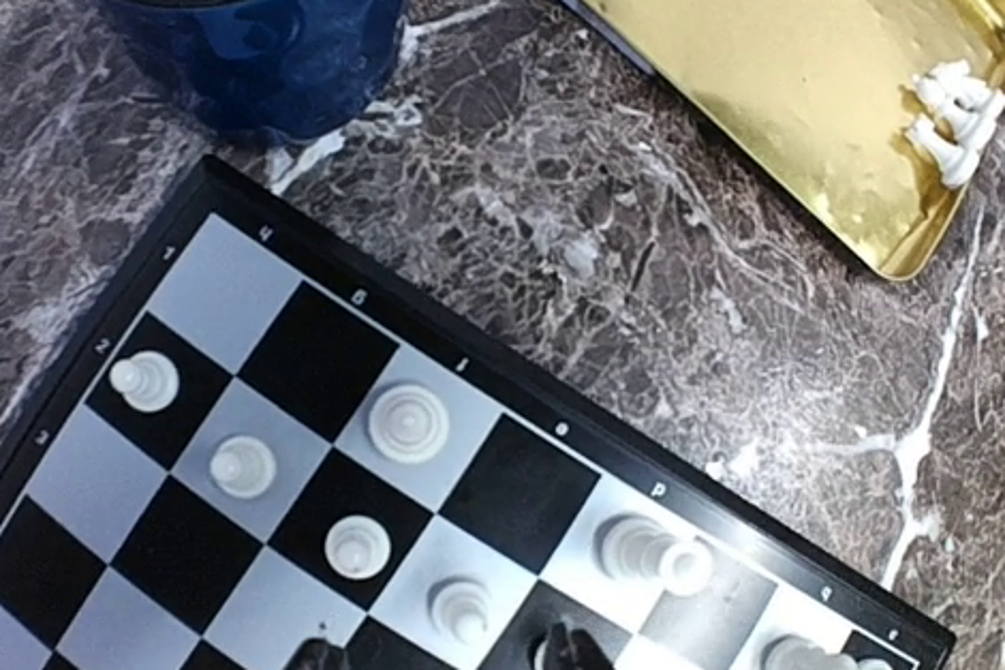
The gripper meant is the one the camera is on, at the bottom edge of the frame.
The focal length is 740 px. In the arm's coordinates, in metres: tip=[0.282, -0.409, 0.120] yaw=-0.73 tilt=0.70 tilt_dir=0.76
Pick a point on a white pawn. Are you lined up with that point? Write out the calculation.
White pawn: pixel (460, 611)
Spot straight below the gripper: (426, 584)
Error right in the picture ~ 0.008 m
Error up in the picture ~ -0.006 m
Picture right, in the arm's axes = (cos(yaw), sin(yaw)) = (cos(-0.73), sin(-0.73)) = (0.745, -0.667)
Picture up, in the arm's axes = (-sin(yaw), cos(yaw)) = (0.667, 0.745)
Move = error right * picture right + error up * picture up = 0.008 * (0.745, -0.667) + (-0.006) * (0.667, 0.745) = (0.002, -0.010) m
New position = tip + move = (0.282, -0.409) + (0.002, -0.010) = (0.284, -0.419) m
Distance to move = sqrt(0.002**2 + (-0.010)**2) = 0.010 m
Lined up (within 0.02 m)? 0.010 < 0.02, so yes
